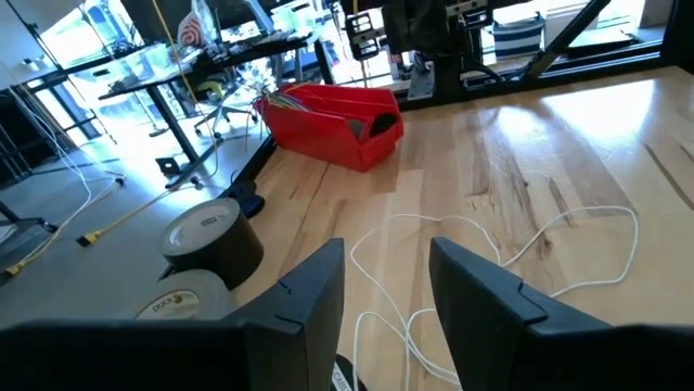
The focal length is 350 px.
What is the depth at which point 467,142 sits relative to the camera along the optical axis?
1.852ft

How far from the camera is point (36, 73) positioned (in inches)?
133.24

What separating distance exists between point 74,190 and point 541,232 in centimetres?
403.6

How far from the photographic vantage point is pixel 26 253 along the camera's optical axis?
2.476m

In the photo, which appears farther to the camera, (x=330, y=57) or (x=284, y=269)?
(x=330, y=57)

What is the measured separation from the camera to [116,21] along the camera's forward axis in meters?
3.386

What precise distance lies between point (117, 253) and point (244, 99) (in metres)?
1.867

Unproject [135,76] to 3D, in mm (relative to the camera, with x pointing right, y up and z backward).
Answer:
(-1450, 824, -2343)

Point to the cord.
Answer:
(519,254)

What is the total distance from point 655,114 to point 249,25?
339.4 cm

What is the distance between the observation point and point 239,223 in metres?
0.425

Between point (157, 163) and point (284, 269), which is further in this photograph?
point (157, 163)

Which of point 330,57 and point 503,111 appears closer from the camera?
point 503,111

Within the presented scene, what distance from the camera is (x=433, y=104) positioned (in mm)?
711

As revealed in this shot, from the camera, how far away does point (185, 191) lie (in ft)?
8.672

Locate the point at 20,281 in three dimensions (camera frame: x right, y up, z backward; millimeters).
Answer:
(-2103, -527, -2214)

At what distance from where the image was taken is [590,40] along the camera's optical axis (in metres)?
0.697

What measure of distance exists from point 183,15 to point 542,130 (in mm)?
3612
